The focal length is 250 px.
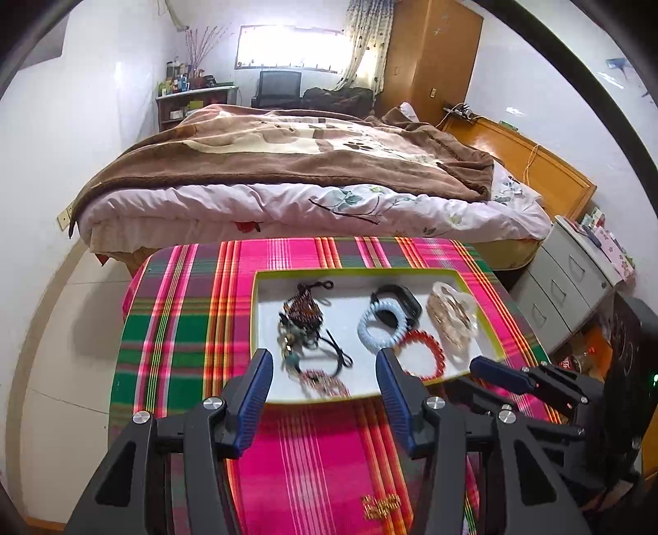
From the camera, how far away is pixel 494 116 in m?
1.292

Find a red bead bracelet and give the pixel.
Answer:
(423,350)

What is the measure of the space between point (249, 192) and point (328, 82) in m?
2.383

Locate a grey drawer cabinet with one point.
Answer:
(567,280)

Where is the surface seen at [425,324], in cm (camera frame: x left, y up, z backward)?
(-12.5, -4.6, -29.9)

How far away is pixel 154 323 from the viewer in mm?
243

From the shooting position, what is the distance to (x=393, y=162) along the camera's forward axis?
0.930 m

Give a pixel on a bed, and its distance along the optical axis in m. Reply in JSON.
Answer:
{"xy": [288, 197], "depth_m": 0.591}

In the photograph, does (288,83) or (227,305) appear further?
(288,83)

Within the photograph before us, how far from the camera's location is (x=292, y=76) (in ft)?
6.094

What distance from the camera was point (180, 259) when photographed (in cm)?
31.8

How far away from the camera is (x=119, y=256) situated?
0.532 m

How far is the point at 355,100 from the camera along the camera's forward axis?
1882 mm

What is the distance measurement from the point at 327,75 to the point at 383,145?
67.63 inches

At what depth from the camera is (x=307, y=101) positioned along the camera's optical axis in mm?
1930

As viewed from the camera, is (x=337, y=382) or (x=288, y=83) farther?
(x=288, y=83)

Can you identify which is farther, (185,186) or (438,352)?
(185,186)

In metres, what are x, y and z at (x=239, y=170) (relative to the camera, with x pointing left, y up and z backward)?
(0.246, 0.331, -0.629)

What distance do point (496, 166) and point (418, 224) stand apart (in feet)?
3.080

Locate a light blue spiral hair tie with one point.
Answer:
[380, 325]

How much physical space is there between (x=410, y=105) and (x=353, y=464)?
90.44 inches
